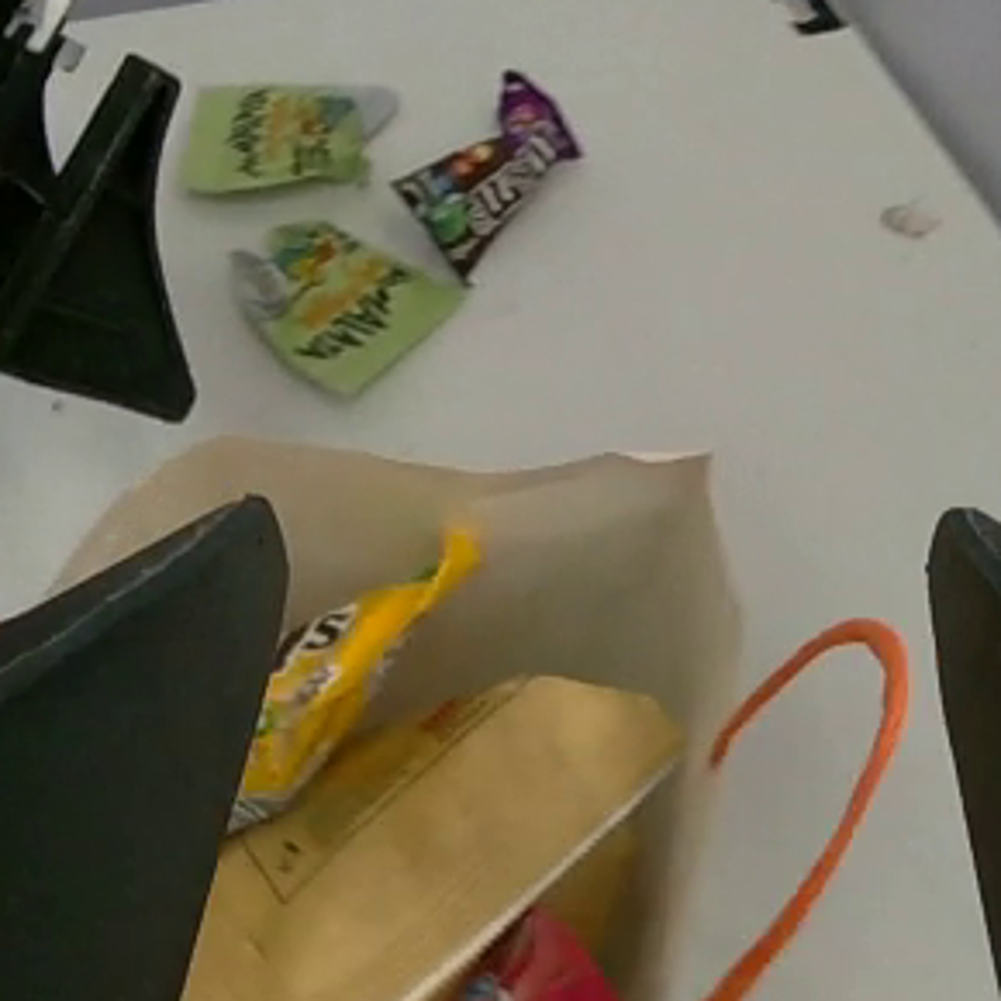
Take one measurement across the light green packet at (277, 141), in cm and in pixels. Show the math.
True span: about 9.2 cm
Endpoints: (188, 141), (367, 141)
Span in pixels = 367 - 188 = 179 px
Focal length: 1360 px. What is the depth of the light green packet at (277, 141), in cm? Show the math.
Depth = focal length * true span / span in pixels = 1360 * 9.2 / 179 = 69.9 cm
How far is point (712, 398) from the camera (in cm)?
65.3
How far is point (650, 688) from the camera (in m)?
0.324
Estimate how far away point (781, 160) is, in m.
0.758
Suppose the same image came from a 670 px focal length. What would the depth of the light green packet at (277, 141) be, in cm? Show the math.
Depth = focal length * true span / span in pixels = 670 * 9.2 / 179 = 34.4 cm
